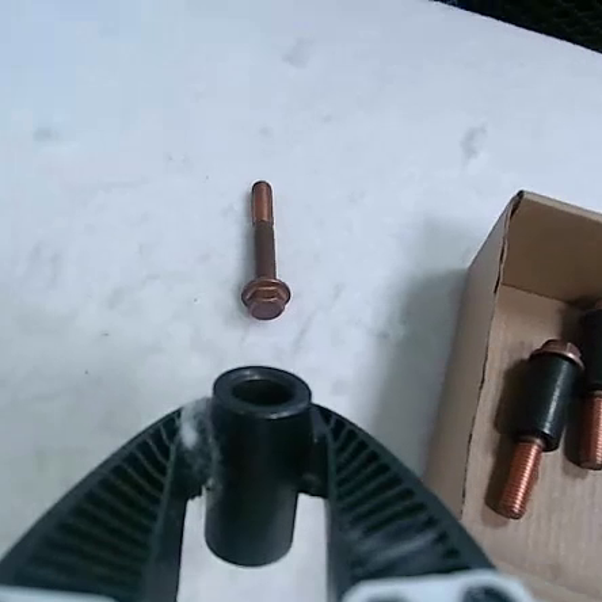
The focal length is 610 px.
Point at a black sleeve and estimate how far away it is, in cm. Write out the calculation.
Position in the image: (259, 468)
Edge pixels: (263, 564), (272, 367)
Size in pixels = √((272 - 263)² + (564 - 367)²) = 197 px
Actual size ≈ 4.1 cm
Depth = focal length × actual size / size in pixels = 610 × 4.1 / 197 = 12.7 cm
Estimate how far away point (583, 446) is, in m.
0.235
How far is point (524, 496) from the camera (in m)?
0.218
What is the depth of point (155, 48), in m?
0.358
